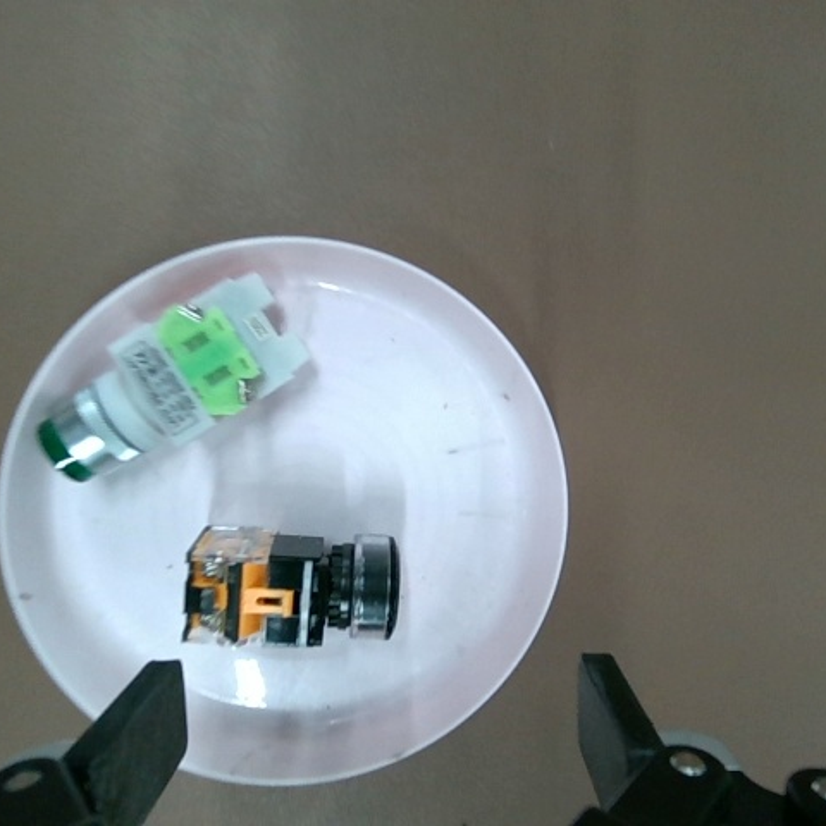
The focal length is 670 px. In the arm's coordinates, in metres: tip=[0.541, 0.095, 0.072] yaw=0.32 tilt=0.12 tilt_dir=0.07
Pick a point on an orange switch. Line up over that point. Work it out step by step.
Orange switch: pixel (284, 597)
Going straight down, the gripper lands at: (377, 597)
Offset right in the image ≈ -0.028 m
Offset up in the image ≈ 0.003 m
Image right, in the arm's axes = (cos(yaw), sin(yaw)) = (cos(0.32), sin(0.32)) = (0.949, 0.315)
Image up, in the arm's axes = (-sin(yaw), cos(yaw)) = (-0.315, 0.949)
Move = offset right * image right + offset up * image up = -0.028 * (0.949, 0.315) + 0.003 * (-0.315, 0.949) = (-0.028, -0.006) m
New position = tip + move = (0.541, 0.095) + (-0.028, -0.006) = (0.513, 0.089) m
Length of the move = sqrt((-0.028)^2 + (-0.006)^2) = 0.029 m
Lined up to begin with (within 0.02 m)? 0.029 >= 0.02, so no
